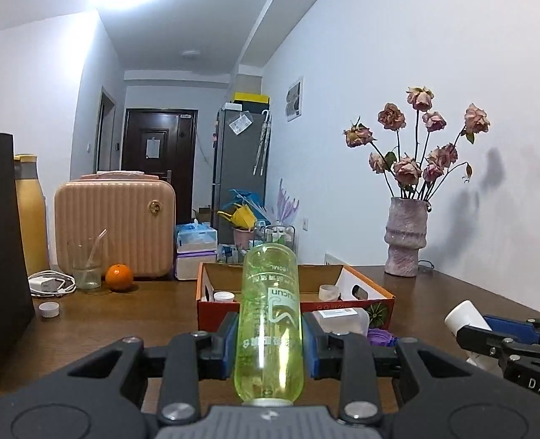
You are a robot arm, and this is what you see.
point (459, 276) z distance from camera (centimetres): 91
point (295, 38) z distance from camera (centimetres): 264
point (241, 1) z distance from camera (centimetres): 245
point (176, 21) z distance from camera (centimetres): 280
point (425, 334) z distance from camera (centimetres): 50
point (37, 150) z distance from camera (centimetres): 231
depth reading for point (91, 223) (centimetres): 65
